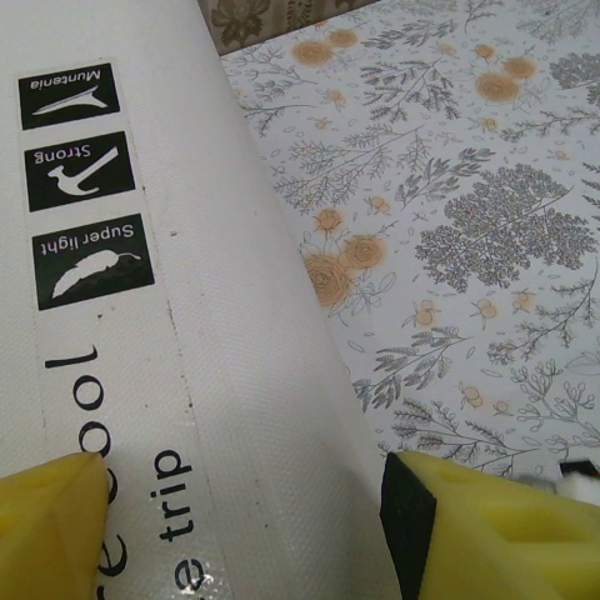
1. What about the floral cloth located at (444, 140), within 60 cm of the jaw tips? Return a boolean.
True
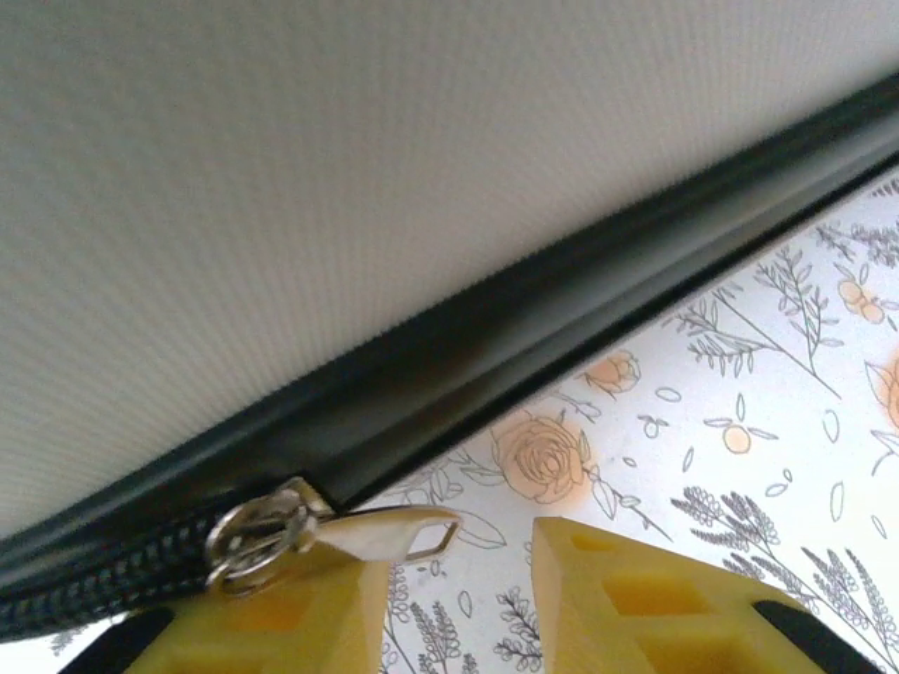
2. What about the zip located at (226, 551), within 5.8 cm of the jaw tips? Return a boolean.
True
